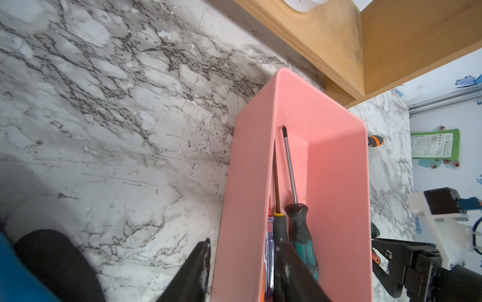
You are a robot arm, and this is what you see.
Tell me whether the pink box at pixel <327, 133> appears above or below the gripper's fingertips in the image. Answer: Above.
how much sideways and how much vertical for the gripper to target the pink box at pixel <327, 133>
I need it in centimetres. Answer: Right 11.6cm; up 0.6cm.
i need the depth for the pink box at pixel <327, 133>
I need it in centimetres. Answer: 23.1cm.
